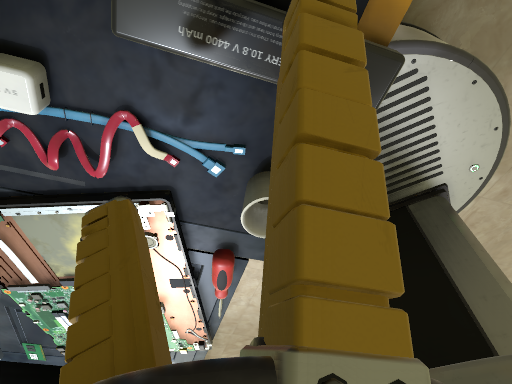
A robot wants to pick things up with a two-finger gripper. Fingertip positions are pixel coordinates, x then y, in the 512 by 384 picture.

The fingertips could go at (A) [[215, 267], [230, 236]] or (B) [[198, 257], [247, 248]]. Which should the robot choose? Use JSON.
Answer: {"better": "B", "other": "finger_hits_object"}

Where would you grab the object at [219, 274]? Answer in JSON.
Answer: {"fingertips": [[204, 270], [241, 271]]}

